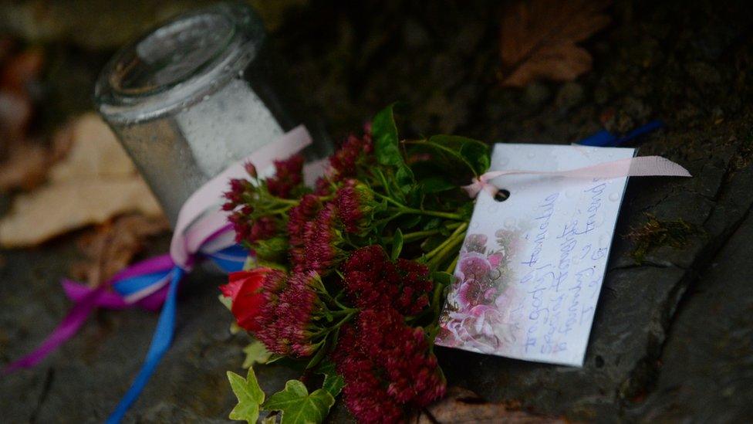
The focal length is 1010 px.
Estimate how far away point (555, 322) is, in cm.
37.5
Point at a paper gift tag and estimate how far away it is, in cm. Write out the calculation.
Position in the image: (535, 256)
Endpoints: (497, 354), (579, 147)
Span in the image = sqrt((579 - 497)**2 + (354 - 147)**2) = 223 px
Physical span ~ 8.7 cm
Depth = focal length * physical span / span in the image = 1010 * 8.7 / 223 = 39.4 cm
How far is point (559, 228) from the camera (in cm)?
40.0
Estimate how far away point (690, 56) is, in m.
0.485
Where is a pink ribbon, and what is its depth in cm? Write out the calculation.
Position in the image: (589, 173)
Endpoints: (463, 187), (687, 170)
Span in the image = sqrt((687 - 463)**2 + (187 - 170)**2) = 225 px
Physical span ~ 8.9 cm
Depth = focal length * physical span / span in the image = 1010 * 8.9 / 225 = 40.0 cm
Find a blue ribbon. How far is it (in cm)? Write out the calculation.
Position in the image: (165, 319)
Endpoints: (106, 421), (234, 245)
Span in the image = sqrt((234 - 106)**2 + (421 - 245)**2) = 218 px
Physical span ~ 10.9 cm
Depth = focal length * physical span / span in the image = 1010 * 10.9 / 218 = 50.5 cm
